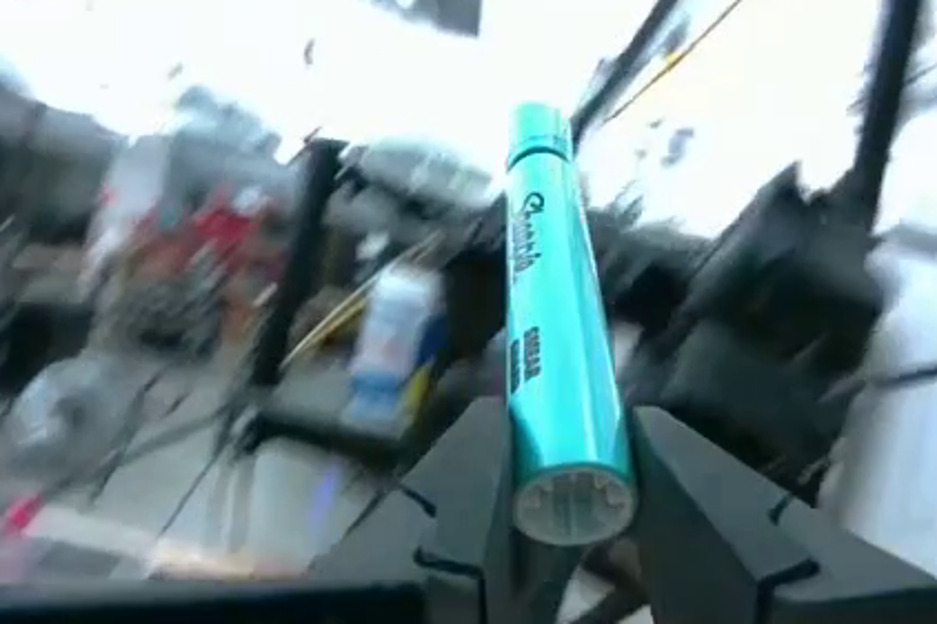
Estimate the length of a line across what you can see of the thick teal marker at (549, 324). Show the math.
Real size ≈ 1.6 cm
Edges: (507, 327), (605, 322)
Apparent size = √((605 − 507)² + (327 − 322)²) = 98 px
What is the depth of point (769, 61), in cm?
316.1
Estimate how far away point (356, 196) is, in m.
1.112
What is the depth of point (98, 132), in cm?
391.4
